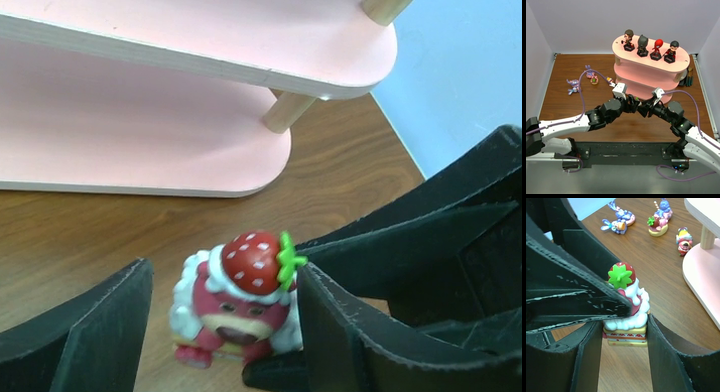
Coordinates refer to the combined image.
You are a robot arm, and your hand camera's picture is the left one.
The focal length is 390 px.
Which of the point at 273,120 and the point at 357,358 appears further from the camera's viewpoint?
the point at 273,120

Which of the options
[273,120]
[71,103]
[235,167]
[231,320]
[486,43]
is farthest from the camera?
[486,43]

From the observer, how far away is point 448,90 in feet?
1.974

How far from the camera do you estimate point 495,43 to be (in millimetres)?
541

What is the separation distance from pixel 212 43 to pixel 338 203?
0.316 m

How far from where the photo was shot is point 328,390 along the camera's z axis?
0.304 feet

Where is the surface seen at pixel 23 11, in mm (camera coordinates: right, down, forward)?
(-107, -83, 173)

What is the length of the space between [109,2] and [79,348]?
0.182 m

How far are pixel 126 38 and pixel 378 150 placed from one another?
0.456 metres

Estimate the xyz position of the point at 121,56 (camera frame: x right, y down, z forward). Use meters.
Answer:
(-0.073, -0.073, 0.204)

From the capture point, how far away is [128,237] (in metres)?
0.348

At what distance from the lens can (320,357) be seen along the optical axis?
102 mm

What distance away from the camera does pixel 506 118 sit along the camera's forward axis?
55.4cm

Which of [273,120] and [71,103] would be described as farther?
[273,120]

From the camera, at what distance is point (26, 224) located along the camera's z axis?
0.312 metres

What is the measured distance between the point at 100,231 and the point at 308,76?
0.719 feet

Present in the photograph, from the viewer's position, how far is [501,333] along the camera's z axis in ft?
0.379
